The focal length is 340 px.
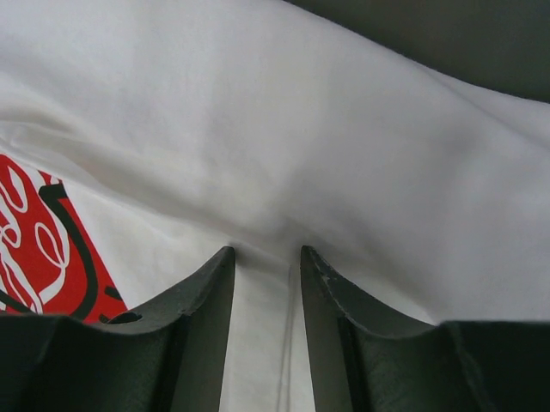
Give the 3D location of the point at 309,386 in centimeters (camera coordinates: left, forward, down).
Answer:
(-1.7, 16.2, 8.6)

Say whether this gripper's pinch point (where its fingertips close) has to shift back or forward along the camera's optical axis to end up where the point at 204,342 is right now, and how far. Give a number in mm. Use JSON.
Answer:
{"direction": "back", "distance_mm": 63}

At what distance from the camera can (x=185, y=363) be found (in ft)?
0.219

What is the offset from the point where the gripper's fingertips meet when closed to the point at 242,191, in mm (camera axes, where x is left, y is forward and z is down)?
(11, 4, -28)

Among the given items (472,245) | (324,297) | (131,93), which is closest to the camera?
(324,297)

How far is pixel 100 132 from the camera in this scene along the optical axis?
6.52 inches

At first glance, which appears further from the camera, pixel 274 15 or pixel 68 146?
pixel 68 146

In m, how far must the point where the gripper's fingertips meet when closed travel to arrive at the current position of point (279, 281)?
0.016

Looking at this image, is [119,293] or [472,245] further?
[119,293]

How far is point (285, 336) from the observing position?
0.529ft

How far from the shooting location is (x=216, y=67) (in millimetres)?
144

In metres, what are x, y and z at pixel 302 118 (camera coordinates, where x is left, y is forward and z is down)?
(-0.011, 0.139, -0.037)

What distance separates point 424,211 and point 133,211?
13.6 cm

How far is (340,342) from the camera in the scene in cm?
7.0

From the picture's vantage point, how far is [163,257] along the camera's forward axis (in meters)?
0.171

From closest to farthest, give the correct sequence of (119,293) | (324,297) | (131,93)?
1. (324,297)
2. (131,93)
3. (119,293)

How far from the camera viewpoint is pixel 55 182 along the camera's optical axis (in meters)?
0.181

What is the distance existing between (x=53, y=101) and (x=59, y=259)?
0.284ft

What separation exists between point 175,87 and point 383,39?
0.296 feet

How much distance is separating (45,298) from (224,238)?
12.6 cm

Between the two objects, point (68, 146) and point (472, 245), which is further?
point (68, 146)

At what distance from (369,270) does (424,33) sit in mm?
96

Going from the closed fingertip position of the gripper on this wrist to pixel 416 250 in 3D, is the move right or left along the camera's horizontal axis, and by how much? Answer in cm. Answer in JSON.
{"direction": "right", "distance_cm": 6.2}

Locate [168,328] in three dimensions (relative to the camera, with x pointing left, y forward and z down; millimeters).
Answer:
(21, 66, 23)

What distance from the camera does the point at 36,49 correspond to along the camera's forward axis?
165mm

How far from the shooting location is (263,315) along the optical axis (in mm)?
162
